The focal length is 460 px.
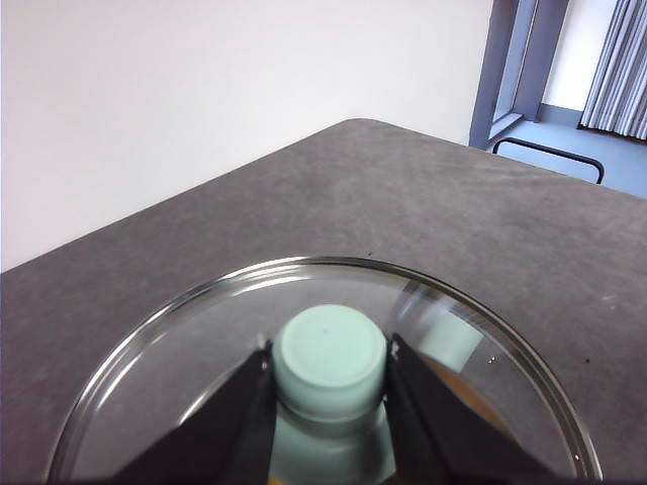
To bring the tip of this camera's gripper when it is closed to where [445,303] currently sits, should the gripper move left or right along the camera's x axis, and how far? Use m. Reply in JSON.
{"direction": "right", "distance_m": 0.045}

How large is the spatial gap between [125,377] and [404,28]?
94.7cm

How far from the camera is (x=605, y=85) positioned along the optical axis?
2.921 m

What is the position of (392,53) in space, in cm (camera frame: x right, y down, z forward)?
(12.6, -38.9, 94.3)

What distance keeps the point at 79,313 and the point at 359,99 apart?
65.6 centimetres

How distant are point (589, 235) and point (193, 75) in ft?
1.791

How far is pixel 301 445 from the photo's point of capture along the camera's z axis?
0.114m

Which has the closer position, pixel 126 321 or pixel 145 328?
pixel 145 328

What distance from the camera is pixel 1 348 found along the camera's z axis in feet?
1.364

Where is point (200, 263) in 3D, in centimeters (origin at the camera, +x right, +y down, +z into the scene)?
(-14.8, 2.3, 52.2)

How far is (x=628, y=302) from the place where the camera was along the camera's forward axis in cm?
48.3

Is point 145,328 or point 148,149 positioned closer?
point 145,328

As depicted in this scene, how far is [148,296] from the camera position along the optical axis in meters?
0.475

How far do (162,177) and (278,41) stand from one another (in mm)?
268

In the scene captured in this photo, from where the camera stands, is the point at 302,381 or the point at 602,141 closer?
the point at 302,381

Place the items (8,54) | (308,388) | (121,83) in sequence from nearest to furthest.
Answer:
(308,388) < (8,54) < (121,83)

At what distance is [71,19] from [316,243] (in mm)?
345

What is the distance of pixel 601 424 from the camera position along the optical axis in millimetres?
366

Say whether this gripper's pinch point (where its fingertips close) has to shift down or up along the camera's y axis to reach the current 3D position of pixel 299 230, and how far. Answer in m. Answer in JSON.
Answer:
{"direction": "up", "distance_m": 0.045}

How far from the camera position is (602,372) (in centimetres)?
40.8

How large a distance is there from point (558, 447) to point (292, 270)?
11.4cm

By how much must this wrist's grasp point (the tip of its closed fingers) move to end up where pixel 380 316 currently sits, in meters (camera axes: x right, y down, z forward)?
(0.019, 0.000, 0.059)

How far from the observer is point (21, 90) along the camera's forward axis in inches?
17.70

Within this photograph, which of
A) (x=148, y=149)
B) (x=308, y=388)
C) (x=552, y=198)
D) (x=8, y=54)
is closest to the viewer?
(x=308, y=388)

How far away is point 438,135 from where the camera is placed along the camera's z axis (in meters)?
1.293

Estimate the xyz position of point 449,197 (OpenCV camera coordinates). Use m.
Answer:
(0.169, -0.065, 0.657)

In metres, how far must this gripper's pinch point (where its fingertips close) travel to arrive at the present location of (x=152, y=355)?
0.081
